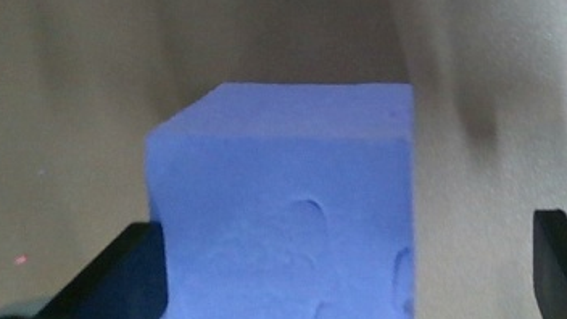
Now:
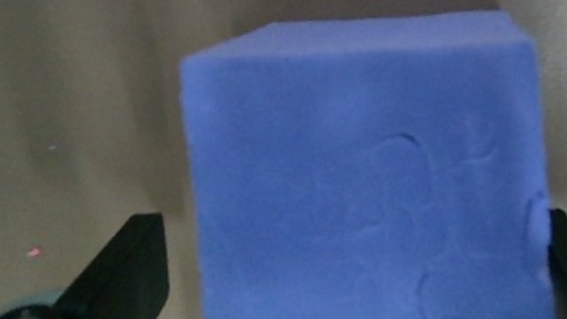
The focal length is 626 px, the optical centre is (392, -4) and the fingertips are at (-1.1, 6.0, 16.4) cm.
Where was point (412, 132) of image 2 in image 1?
[316, 199]
